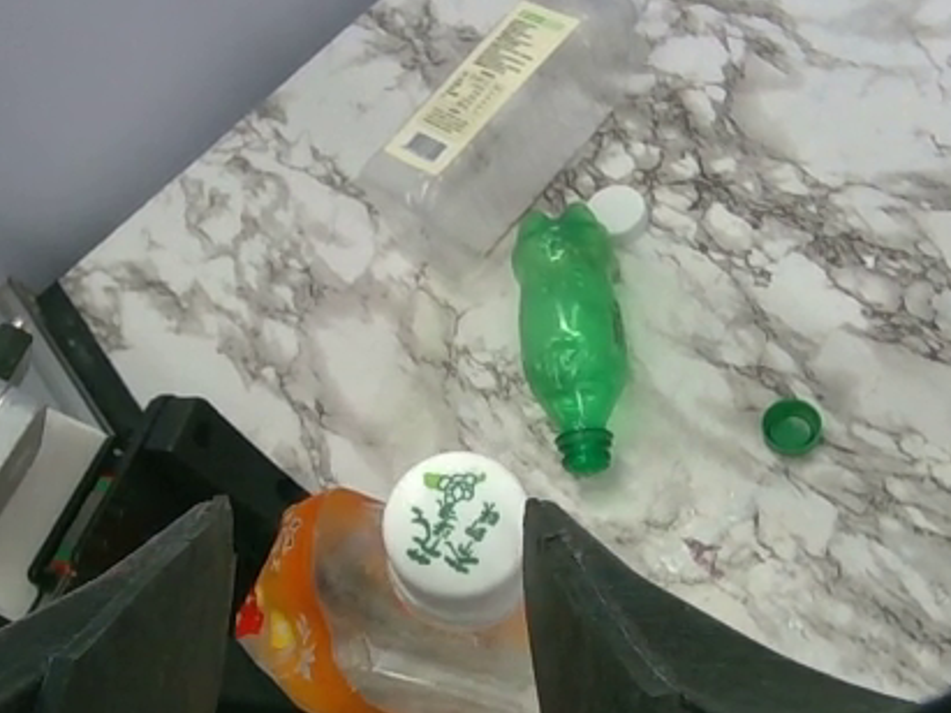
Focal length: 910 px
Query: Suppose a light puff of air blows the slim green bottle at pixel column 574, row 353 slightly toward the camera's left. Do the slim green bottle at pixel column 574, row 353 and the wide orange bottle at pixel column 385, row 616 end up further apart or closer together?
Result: closer together
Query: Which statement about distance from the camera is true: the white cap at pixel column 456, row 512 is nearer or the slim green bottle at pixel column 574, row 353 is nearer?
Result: the white cap is nearer
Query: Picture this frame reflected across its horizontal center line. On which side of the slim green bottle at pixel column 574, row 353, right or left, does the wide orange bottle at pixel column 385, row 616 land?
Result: left
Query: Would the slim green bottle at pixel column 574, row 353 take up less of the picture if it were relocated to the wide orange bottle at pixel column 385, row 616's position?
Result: no
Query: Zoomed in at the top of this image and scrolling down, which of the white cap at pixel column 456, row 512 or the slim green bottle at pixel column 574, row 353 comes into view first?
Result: the slim green bottle
